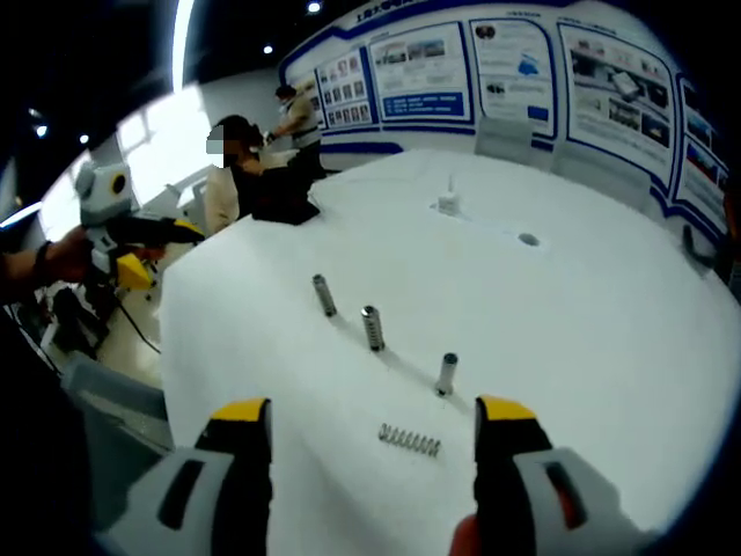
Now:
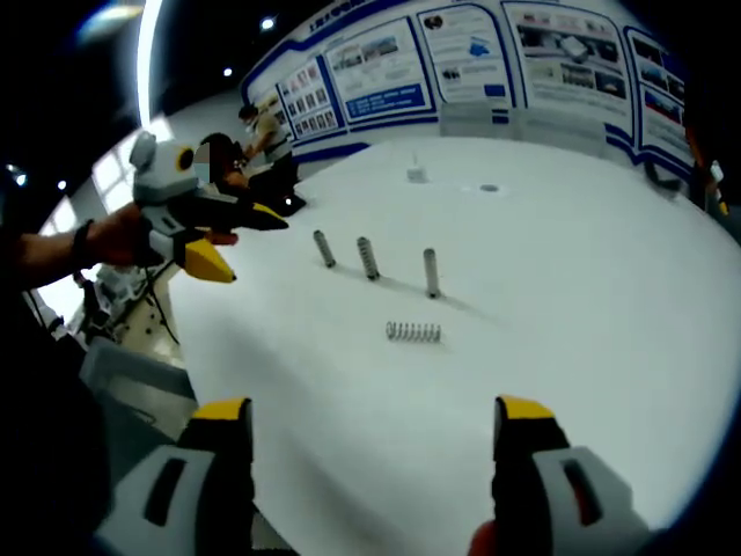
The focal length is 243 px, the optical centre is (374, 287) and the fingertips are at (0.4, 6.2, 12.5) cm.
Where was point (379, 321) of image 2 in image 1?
[373, 414]
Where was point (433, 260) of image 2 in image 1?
[454, 364]
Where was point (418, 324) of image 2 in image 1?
[416, 434]
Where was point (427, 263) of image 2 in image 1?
[446, 365]
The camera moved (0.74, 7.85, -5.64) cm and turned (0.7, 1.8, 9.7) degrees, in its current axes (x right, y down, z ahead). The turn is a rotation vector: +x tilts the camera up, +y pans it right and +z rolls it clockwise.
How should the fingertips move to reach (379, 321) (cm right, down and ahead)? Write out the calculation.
In image 1: (373, 414)
Lens distortion: too large to triangulate
Estimated depth ~ 25.4 cm
Right of the camera = (x - centre x) * depth / focal length = (379 - 374) * 25.4 / 243 = 0.5 cm
Down from the camera = (y - centre y) * depth / focal length = (321 - 287) * 25.4 / 243 = 3.6 cm
From the fingertips = (right, down, depth) - fingertips = (0.5, 3.6, 25.4) - (0.4, 6.2, 12.5) = (0.1, -2.6, 12.9) cm
Between the fingers? no
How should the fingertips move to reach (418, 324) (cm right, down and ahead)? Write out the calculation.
In image 1: (416, 434)
Lens distortion: too large to triangulate
Estimated depth ~ 22.7 cm
Right of the camera ~ 4.2 cm
Down from the camera ~ 3.6 cm
From the fingertips = (right, down, depth) - fingertips = (4.2, 3.6, 22.7) - (0.4, 6.2, 12.5) = (3.8, -2.6, 10.2) cm
Between the fingers? no
